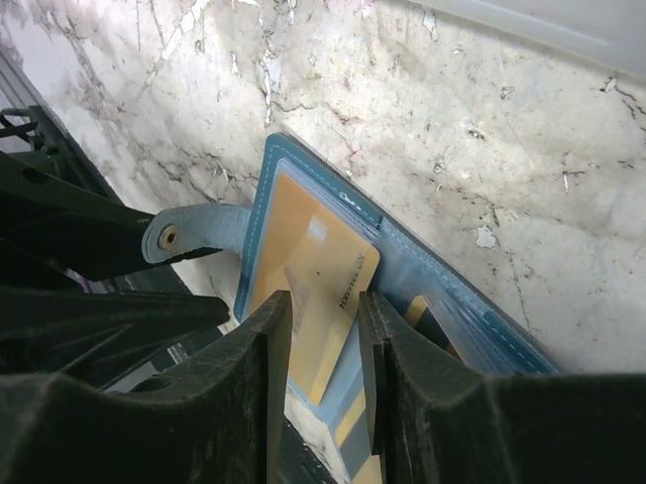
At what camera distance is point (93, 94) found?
0.32 metres

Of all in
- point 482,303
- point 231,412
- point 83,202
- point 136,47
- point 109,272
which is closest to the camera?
point 231,412

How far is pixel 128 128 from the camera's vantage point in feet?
0.94

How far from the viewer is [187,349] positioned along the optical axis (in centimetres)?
31.2

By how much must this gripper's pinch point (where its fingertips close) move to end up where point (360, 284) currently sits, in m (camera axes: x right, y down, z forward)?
(0.011, -0.005, 0.000)

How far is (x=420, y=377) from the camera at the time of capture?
0.242 ft

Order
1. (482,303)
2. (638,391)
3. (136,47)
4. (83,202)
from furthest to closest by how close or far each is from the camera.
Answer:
1. (136,47)
2. (83,202)
3. (482,303)
4. (638,391)

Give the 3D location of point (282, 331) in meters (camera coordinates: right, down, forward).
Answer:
(-0.011, 0.025, 0.123)

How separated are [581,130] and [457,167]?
0.03m

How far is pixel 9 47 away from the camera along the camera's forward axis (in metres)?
0.48

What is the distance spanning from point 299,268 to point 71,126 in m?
0.32

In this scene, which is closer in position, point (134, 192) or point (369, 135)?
point (369, 135)

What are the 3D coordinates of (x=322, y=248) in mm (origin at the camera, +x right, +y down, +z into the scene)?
(0, 2, 160)

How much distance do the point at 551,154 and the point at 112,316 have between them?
154 mm

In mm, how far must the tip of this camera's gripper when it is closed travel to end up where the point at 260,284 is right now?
54

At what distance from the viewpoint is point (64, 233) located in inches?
7.37

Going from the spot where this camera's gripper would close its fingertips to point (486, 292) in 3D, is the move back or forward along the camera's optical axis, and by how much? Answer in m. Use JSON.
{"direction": "back", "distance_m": 0.030}

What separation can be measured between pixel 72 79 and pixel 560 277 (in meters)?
0.38

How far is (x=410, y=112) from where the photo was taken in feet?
0.40

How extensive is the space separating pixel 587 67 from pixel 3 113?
50.5cm

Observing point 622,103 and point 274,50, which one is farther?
point 274,50

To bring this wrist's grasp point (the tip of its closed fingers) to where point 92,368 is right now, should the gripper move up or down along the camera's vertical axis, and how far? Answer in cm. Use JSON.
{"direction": "down", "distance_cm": 3.4}

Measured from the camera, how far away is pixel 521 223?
0.11m

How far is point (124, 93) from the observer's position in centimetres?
27.7

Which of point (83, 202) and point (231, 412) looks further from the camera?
point (83, 202)

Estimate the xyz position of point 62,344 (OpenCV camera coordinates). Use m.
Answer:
(-0.098, 0.039, 0.170)

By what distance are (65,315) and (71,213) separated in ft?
0.14
